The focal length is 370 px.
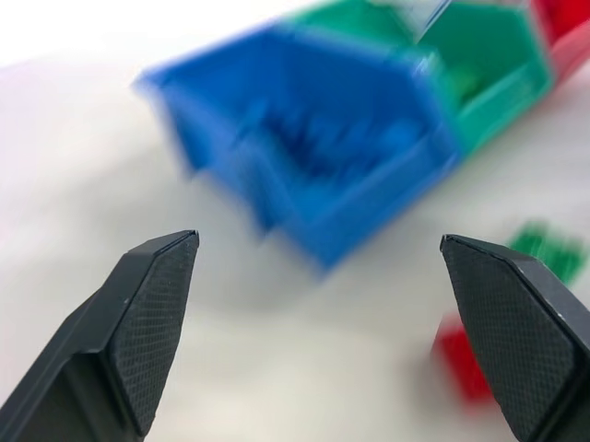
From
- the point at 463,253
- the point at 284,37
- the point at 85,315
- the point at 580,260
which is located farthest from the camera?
the point at 284,37

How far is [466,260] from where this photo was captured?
0.091m

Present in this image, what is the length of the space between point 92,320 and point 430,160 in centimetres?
18.5

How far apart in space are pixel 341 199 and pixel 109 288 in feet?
0.397

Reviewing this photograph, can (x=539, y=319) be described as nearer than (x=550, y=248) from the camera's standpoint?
Yes

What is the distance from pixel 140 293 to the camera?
0.219 feet

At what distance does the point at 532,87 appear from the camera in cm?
27.1

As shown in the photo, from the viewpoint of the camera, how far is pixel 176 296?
84mm

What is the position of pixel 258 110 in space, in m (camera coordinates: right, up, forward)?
(-0.027, 0.084, 0.270)

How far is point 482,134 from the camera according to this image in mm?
233

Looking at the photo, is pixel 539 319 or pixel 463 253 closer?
pixel 539 319

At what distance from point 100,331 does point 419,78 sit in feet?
0.668

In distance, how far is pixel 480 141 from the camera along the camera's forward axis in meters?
0.231

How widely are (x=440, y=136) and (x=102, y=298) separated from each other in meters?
0.191

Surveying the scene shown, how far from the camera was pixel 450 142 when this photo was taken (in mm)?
206

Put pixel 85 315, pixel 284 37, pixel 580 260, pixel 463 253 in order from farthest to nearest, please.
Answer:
pixel 284 37
pixel 580 260
pixel 463 253
pixel 85 315

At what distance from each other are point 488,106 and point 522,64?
0.066 m

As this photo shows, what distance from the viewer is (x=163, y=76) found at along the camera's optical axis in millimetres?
240

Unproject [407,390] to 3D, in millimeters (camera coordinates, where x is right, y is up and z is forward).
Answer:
(47, -71, 151)

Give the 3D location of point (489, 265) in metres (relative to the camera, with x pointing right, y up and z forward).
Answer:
(0.043, -0.010, 0.080)

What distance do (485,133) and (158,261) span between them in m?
0.231

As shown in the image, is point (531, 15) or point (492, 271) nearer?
point (492, 271)

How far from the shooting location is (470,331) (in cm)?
8.6
